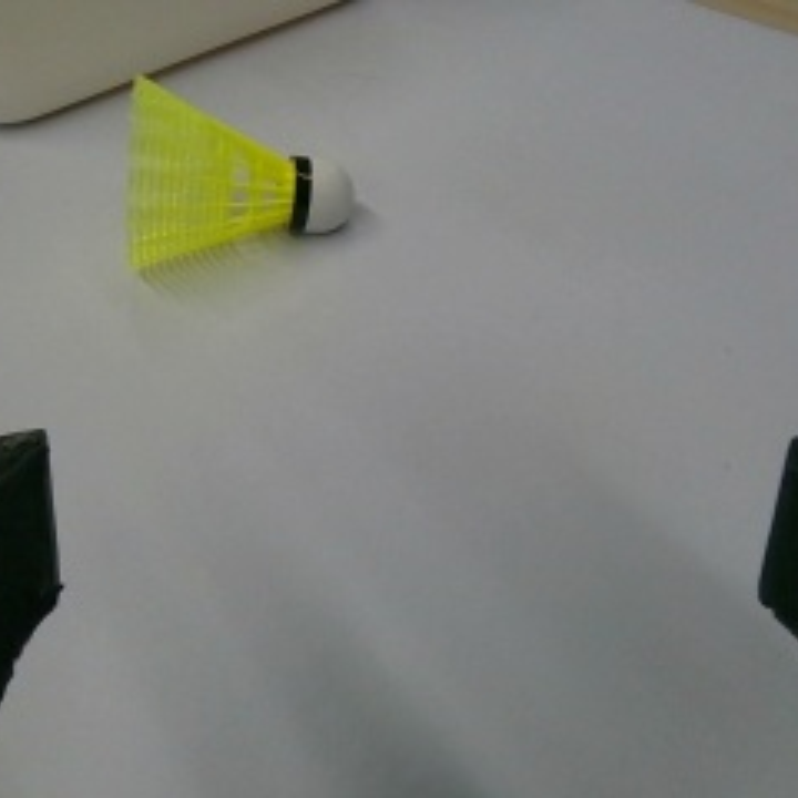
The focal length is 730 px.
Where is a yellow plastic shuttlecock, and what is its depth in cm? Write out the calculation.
Pixel: (221, 191)
Endpoints: (131, 172), (344, 172)
Span in the image = 344 − 131 = 213 px
True span ≈ 7.5 cm
Distance from the camera = focal length × true span / span in the image = 730 × 7.5 / 213 = 25.7 cm
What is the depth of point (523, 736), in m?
0.154
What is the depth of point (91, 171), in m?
0.315
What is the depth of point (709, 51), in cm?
34.1
